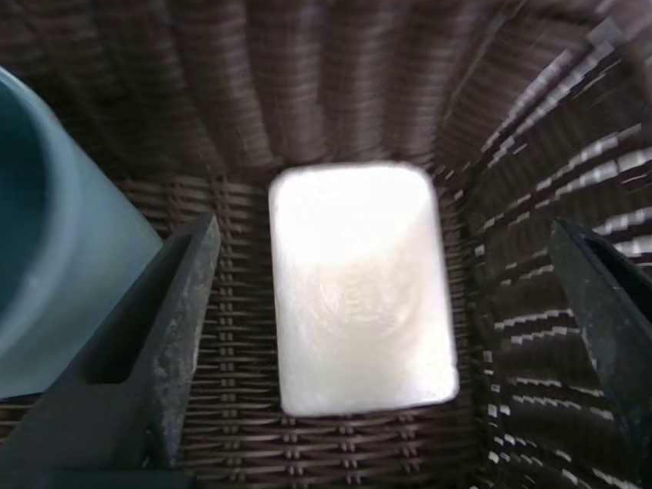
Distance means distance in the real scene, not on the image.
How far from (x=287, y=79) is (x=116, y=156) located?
84 mm

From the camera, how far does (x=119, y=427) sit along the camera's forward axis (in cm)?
6.7

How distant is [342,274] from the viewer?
6.82 inches

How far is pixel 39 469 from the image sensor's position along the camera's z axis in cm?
6.2

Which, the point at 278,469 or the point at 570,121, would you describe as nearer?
the point at 570,121

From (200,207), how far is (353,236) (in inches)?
2.90

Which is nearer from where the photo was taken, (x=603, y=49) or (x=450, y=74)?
(x=603, y=49)

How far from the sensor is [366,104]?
17.7 centimetres

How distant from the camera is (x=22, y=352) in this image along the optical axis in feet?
0.34

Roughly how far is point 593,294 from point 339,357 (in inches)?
3.54

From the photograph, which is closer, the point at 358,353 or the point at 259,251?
the point at 358,353

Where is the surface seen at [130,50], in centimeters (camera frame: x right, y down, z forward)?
(-5.9, -5.8, 15.1)

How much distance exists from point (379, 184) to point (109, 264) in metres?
0.10

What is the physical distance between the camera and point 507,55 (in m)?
0.15

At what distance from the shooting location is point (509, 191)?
180 millimetres

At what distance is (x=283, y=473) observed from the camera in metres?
0.19

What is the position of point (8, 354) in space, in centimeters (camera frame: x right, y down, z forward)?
(-6.1, 2.1, 9.8)

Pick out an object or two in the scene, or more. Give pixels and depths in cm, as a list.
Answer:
- white bar (360, 290): 17.2 cm
